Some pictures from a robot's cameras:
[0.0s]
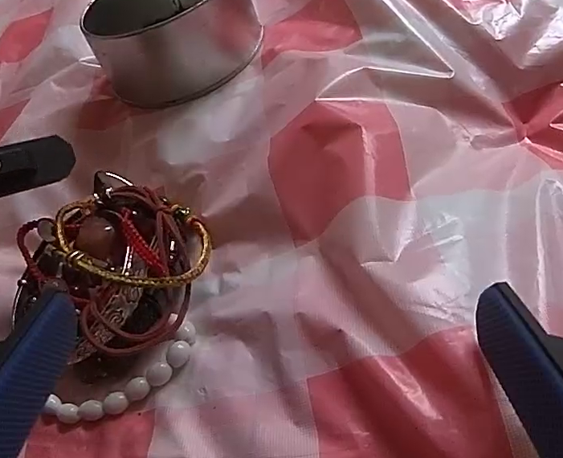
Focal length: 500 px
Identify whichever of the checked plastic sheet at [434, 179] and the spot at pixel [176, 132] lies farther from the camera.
spot at pixel [176, 132]
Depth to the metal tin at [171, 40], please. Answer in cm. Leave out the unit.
22.9
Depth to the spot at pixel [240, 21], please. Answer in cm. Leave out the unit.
24.9
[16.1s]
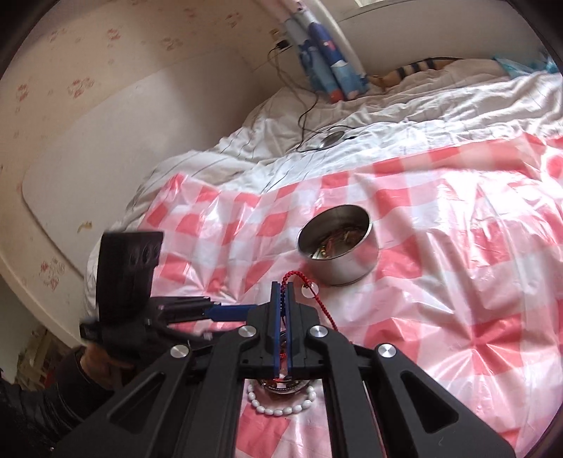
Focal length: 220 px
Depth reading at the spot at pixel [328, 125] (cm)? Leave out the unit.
71.8
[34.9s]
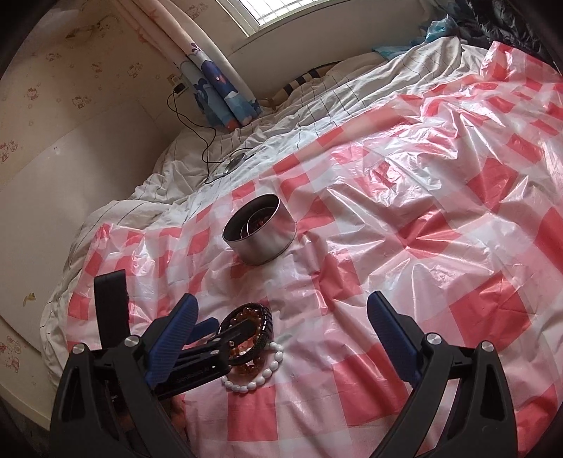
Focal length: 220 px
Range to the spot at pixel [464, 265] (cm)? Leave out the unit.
12.8
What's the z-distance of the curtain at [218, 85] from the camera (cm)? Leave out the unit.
75.1
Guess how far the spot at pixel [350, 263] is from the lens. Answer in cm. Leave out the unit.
19.7
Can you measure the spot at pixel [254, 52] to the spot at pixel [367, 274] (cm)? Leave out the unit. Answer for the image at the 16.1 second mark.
133.2
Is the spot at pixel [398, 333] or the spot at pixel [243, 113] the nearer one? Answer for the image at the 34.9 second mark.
spot at pixel [398, 333]
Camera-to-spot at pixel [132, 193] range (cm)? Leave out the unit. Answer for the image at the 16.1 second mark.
67.1
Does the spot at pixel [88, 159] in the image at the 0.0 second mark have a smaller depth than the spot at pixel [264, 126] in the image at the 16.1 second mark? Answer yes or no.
Yes
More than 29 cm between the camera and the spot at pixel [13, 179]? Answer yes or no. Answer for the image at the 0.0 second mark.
No
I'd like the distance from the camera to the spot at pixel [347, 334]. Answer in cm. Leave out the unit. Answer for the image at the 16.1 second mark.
19.3
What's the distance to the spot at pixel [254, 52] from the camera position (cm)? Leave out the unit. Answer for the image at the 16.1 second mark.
92.1
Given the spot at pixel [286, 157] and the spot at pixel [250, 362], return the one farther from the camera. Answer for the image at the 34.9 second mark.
spot at pixel [286, 157]
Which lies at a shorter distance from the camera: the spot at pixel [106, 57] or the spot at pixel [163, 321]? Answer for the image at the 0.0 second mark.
spot at pixel [163, 321]
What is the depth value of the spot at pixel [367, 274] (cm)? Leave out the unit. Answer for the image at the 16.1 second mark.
24.1
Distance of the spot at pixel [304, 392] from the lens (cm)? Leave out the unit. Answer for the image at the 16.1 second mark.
17.1
